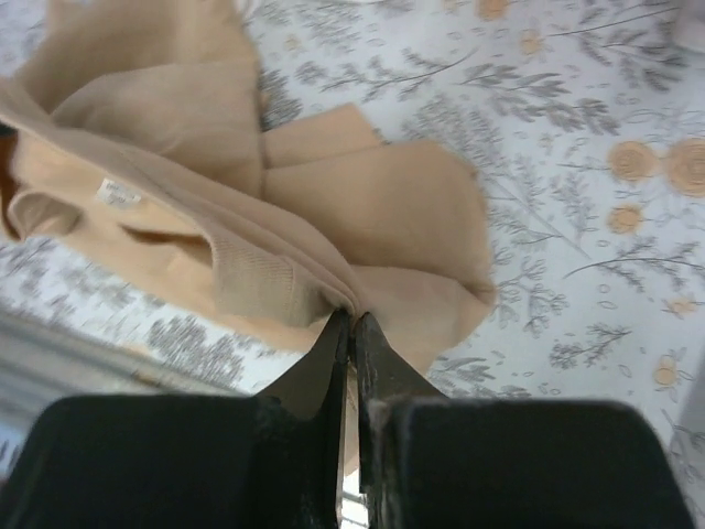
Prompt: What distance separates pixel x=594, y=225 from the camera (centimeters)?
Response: 29.0 centimeters

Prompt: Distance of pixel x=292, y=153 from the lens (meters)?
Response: 0.291 meters

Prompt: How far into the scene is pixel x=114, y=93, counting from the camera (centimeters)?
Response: 27.1 centimeters

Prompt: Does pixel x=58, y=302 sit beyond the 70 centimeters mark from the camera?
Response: no

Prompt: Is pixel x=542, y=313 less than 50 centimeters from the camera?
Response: yes

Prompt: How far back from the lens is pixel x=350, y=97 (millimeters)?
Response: 314 millimeters

